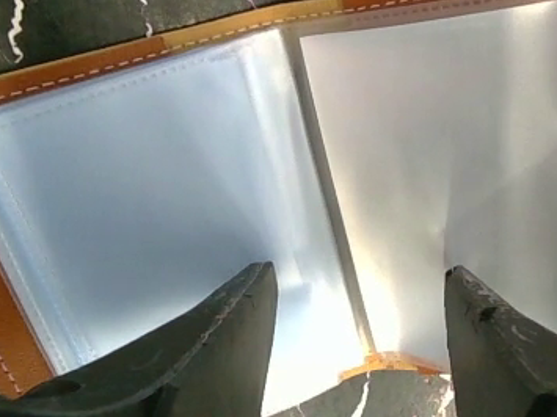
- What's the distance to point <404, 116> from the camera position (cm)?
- I'd estimate 12.8 centimetres.
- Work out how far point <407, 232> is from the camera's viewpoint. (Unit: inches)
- It's 5.7 inches away.
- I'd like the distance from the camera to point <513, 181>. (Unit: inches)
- It's roughly 4.7 inches from the lens.
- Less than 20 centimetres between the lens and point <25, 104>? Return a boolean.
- True
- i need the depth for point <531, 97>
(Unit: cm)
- That's 11.0 centimetres.
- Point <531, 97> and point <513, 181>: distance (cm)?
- Best guess: 1.8 centimetres.
